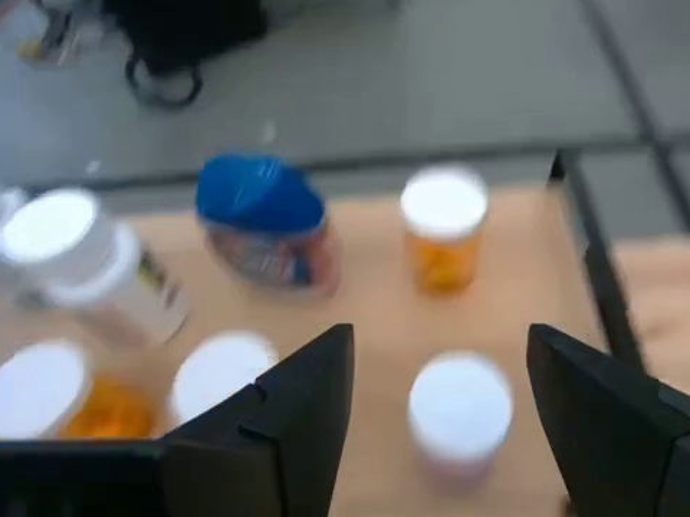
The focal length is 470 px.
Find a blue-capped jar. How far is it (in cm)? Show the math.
Location: (263, 214)
Edges: (204, 224), (329, 224)
Apparent size = 329 - 204 = 125 px
Actual size ≈ 6.3 cm
Distance from the camera = focal length × actual size / apparent size = 470 × 6.3 / 125 = 23.7 cm
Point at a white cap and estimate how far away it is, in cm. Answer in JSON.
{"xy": [33, 394], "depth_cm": 20.1}
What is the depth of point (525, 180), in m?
1.70
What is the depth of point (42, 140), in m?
2.06
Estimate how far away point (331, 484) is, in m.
0.09
